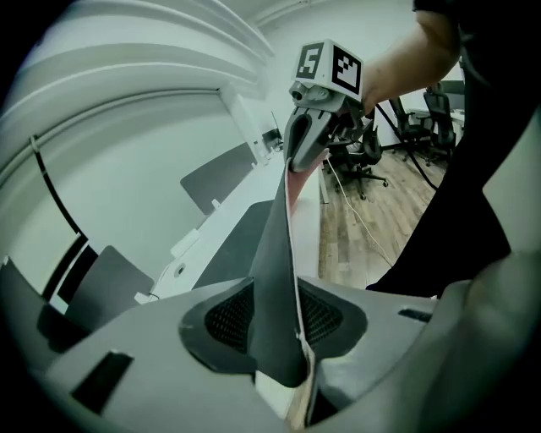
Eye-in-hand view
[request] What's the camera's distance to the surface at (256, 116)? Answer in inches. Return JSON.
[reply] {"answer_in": 60.0}
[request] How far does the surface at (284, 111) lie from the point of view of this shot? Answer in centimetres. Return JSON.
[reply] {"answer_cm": 194.7}
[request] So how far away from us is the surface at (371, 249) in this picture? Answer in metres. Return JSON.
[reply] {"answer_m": 0.863}
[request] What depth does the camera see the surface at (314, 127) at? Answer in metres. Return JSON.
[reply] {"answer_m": 0.155}
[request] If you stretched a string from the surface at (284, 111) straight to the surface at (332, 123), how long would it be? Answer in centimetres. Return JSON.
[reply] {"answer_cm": 252.4}
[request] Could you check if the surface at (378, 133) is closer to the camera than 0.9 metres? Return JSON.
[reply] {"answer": false}
